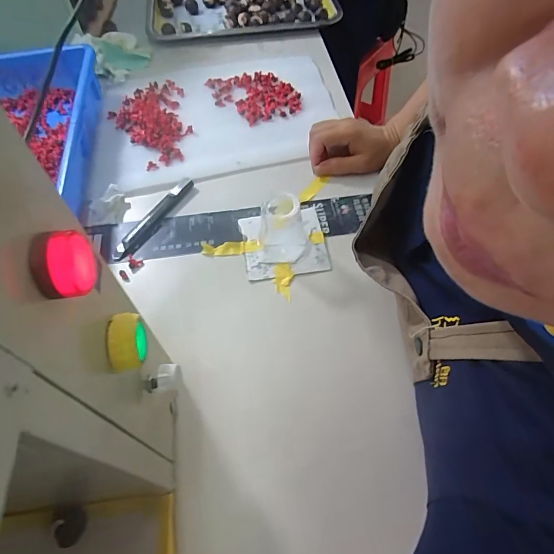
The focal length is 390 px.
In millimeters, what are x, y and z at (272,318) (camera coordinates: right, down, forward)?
(-4, 42, 395)

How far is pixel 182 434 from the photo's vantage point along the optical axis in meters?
0.33

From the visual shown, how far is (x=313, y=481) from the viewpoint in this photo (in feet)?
1.05

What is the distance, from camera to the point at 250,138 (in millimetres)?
541

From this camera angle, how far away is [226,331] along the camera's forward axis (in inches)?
15.05

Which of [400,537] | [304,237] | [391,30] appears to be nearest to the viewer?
[400,537]

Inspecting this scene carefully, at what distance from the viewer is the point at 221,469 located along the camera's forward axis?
32.2 centimetres

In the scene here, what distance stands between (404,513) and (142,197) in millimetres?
432

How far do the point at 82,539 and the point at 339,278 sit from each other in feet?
1.02

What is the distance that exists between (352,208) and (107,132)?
0.36 meters

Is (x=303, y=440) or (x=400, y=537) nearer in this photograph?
(x=400, y=537)

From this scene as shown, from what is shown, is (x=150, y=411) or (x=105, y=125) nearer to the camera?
(x=150, y=411)

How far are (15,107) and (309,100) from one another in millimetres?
438

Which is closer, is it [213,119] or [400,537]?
[400,537]

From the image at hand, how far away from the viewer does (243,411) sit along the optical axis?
0.35 metres

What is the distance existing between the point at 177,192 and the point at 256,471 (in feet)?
1.08

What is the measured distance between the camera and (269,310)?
1.315 feet

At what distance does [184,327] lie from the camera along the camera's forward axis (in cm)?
37.7

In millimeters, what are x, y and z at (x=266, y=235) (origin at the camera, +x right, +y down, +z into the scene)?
(-13, -48, 450)

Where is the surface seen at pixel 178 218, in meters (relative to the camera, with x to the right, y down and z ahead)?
(-0.119, -0.071, 0.469)

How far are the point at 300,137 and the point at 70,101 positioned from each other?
0.35 m

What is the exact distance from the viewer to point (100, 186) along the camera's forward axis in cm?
48.1

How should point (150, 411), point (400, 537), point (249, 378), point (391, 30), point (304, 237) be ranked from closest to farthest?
point (400, 537)
point (150, 411)
point (249, 378)
point (304, 237)
point (391, 30)
